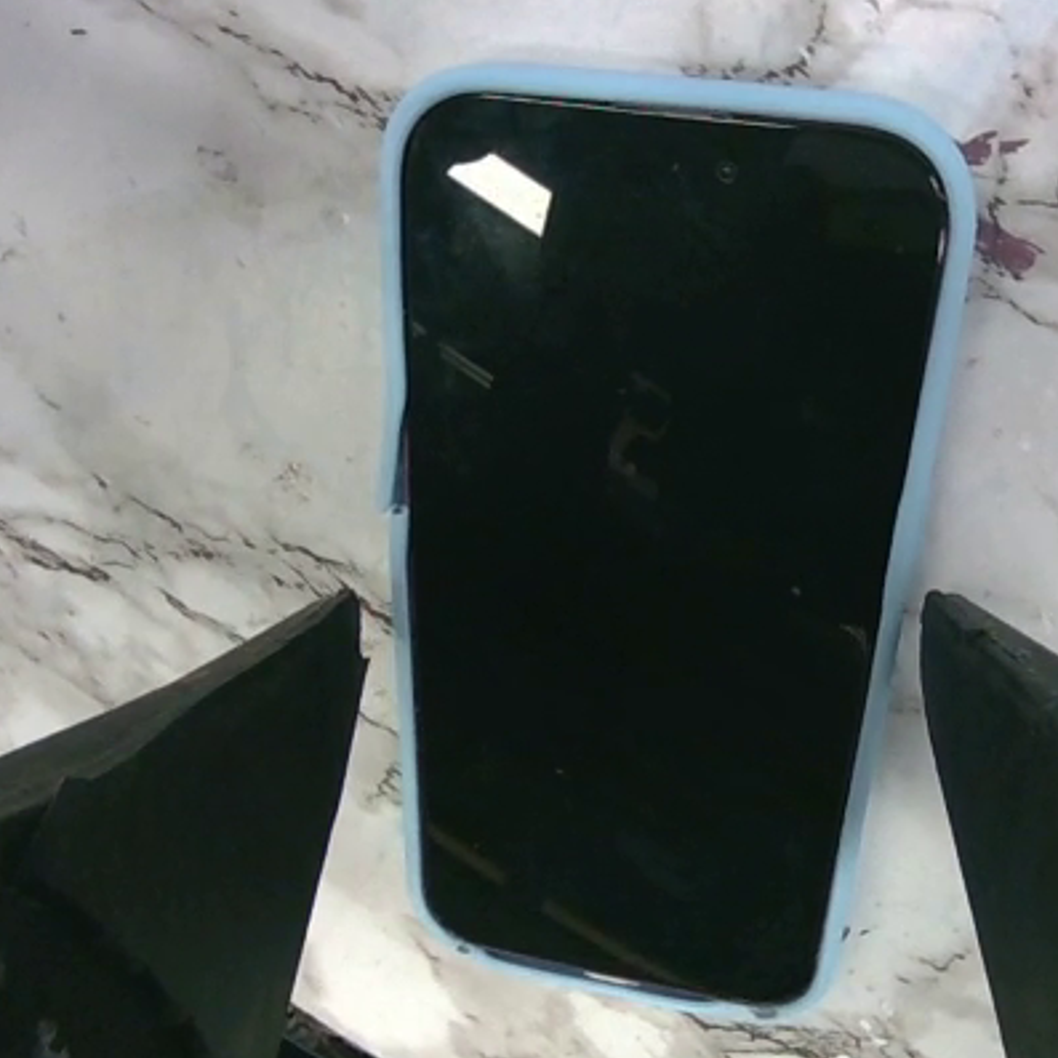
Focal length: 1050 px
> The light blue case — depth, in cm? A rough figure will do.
13 centimetres
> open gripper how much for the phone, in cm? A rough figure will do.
7 centimetres
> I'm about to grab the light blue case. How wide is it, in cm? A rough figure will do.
8 centimetres
